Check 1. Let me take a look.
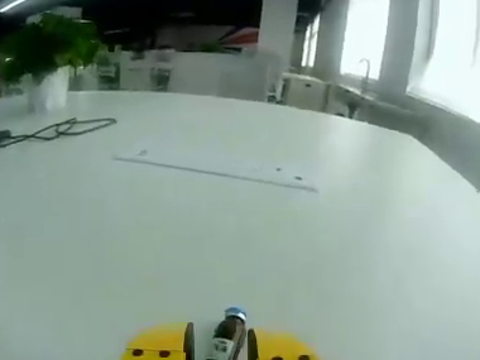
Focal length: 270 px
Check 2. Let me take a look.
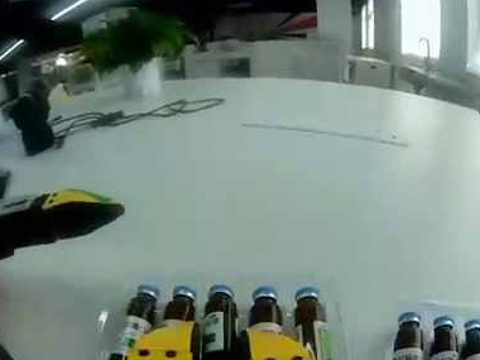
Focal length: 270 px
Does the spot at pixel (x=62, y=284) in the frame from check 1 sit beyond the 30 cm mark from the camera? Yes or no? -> no
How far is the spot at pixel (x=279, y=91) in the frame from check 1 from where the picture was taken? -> 275.0 cm
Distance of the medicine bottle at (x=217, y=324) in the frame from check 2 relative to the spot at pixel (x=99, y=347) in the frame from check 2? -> 9.0 cm
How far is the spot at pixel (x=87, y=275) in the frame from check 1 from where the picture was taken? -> 16.7 cm
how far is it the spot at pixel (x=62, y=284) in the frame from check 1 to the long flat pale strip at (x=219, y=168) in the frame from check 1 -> 24.7 cm
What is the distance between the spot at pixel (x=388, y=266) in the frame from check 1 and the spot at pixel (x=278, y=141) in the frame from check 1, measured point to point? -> 33.0 cm
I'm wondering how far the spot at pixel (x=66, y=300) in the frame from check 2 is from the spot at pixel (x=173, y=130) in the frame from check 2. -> 36.9 cm
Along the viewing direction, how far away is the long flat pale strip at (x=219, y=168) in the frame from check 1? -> 35.9 cm
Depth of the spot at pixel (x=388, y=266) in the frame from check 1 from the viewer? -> 21.2 cm
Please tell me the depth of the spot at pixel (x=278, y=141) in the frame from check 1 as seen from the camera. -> 49.8 cm
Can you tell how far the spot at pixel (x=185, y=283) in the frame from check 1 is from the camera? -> 17.7 cm
